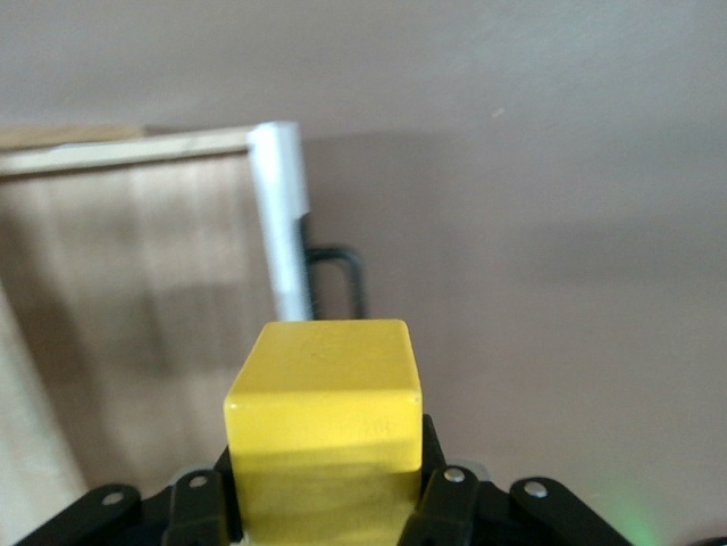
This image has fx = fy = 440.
The camera depth at point [270, 152] is 216 millimeters.
Looking through the camera, the block @ [325, 425] is about 122 millimeters away.
Looking through the camera, point [499, 149] is about 387 millimeters away.
Comparing how far the tray @ [135, 307] and the panel @ [283, 216] are from the camera, the nearer is the panel.
Seen from the camera, point [626, 264] lies at a depth of 415 millimeters.
Looking through the camera, point [253, 485] is about 125 millimeters away.
The nearer to the camera, of point [75, 291] and point [341, 94], is point [75, 291].
The photo places point [582, 302] at a depth of 429 millimeters.
